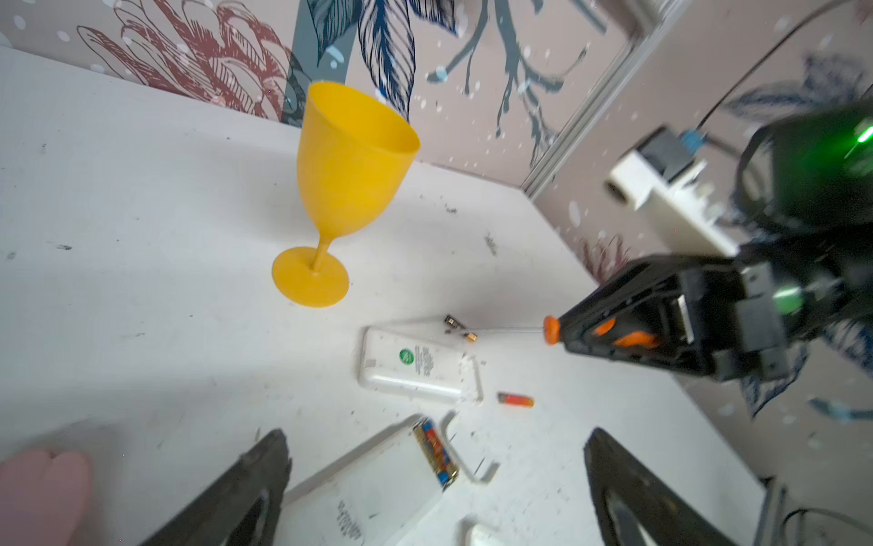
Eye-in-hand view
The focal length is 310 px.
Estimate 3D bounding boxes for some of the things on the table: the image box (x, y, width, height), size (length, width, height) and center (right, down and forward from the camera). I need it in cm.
1. white plastic box: [359, 327, 124, 77]; [12.7, 4.8, 1.9]; [-1.2, 9.0, 29.9] cm

